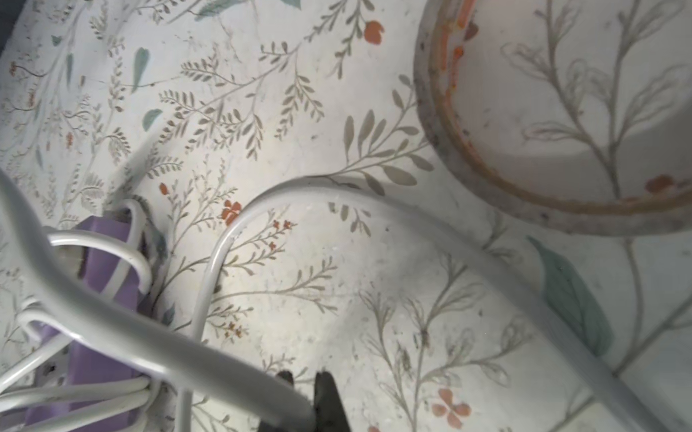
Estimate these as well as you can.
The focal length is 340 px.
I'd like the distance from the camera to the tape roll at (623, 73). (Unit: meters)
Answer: 0.104
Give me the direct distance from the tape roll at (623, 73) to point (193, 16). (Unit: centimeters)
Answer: 20.7
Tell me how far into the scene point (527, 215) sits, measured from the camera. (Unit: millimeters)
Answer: 93
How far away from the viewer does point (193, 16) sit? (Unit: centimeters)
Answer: 19.1
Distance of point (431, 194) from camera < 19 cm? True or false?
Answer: True.
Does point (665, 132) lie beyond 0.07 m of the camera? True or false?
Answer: True.
